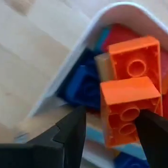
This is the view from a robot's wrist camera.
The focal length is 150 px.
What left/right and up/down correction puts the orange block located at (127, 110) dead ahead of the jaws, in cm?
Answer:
0.7 to the right / 0.9 up
